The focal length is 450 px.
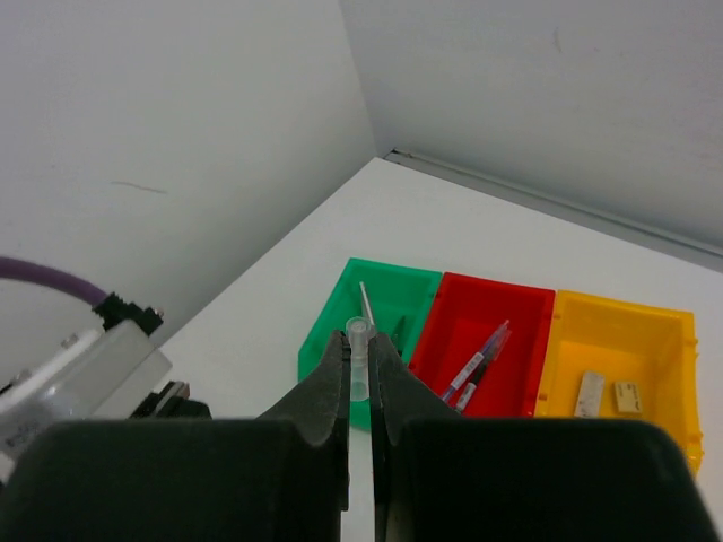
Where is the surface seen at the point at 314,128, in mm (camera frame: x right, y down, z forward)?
(-90, -252, 766)

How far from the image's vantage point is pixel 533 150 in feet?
2.117

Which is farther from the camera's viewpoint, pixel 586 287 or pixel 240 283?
pixel 240 283

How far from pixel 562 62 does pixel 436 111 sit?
0.738 feet

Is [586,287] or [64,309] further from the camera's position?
[64,309]

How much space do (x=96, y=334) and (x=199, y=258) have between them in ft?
1.971

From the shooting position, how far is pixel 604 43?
48.8 centimetres

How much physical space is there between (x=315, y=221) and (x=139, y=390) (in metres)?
0.595

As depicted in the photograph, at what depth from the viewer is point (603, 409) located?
0.430 metres

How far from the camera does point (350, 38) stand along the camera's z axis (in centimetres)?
74.1

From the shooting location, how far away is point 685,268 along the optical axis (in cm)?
51.4

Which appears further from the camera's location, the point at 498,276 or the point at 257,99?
the point at 257,99

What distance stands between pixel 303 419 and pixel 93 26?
1.933 ft

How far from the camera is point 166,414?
7.51 inches

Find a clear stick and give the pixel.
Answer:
(357, 331)

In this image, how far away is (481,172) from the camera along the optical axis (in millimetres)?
738

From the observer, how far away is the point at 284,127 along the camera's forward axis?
72.2 cm

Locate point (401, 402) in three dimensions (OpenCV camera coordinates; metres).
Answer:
(0.007, 0.025, 0.086)
